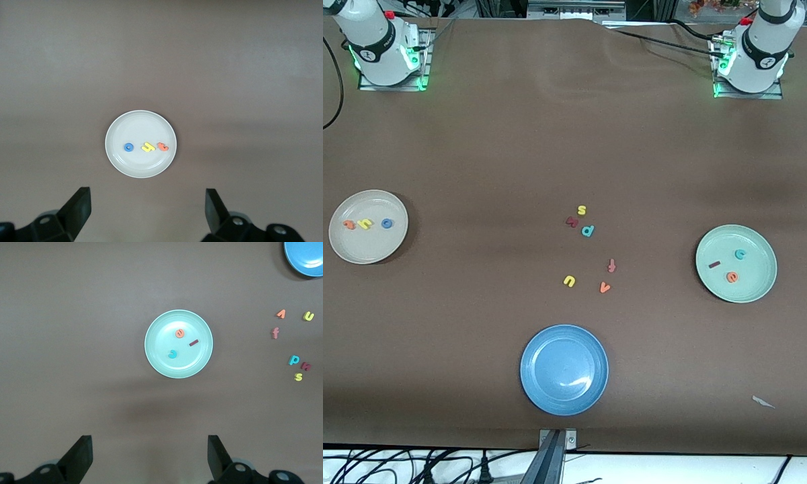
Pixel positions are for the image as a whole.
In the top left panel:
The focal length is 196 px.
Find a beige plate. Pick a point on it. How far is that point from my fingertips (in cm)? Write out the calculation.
Where the fingertips would meet: pixel (150, 192), depth ≈ 16.4 cm
Beige plate: pixel (141, 143), depth ≈ 56.3 cm
Ahead = object depth - fingertip depth = 56.3 - 16.4 = 39.9 cm
Right of the fingertips ≈ -5.0 cm
Down from the fingertips ≈ 0.3 cm
Distance = √(ahead² + right² + down²) = √(39.9² + (-5.0)² + 0.3²) = 40.2 cm
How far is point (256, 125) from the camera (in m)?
0.561
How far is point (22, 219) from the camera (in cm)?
61.5
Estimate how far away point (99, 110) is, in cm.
54.7
